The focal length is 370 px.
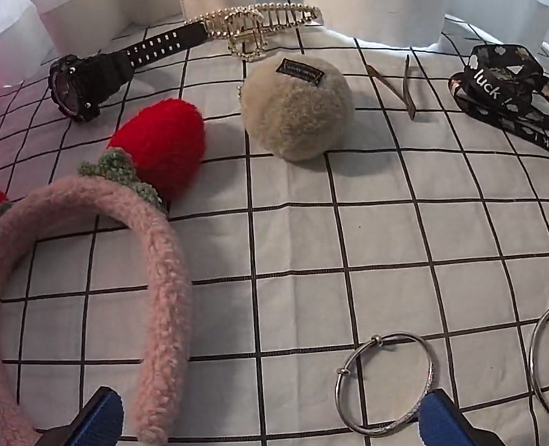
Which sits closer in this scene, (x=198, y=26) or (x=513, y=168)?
(x=513, y=168)

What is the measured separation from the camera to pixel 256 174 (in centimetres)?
21.5

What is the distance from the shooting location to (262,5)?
0.27 m

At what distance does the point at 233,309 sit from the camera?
175mm

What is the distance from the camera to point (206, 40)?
0.29 m

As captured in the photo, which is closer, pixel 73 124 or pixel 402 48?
pixel 73 124

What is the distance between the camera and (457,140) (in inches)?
9.02

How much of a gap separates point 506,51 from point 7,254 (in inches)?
14.94

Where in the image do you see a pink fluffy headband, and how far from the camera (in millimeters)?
(79, 306), 180 millimeters

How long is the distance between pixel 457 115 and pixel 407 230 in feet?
0.38

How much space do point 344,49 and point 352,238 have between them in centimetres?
18.0

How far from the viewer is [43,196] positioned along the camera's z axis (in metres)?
0.18

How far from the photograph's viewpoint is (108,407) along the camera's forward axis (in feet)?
0.30

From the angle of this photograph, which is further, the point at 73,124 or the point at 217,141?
the point at 73,124

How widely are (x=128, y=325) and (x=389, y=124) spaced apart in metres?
0.20

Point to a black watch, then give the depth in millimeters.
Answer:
(103,71), 223 millimeters

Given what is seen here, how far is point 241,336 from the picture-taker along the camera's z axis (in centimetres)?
16.8

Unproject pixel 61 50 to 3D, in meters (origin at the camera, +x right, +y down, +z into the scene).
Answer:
(-0.199, -0.176, 0.285)

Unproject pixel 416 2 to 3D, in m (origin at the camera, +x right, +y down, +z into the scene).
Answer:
(0.109, -0.179, 0.240)
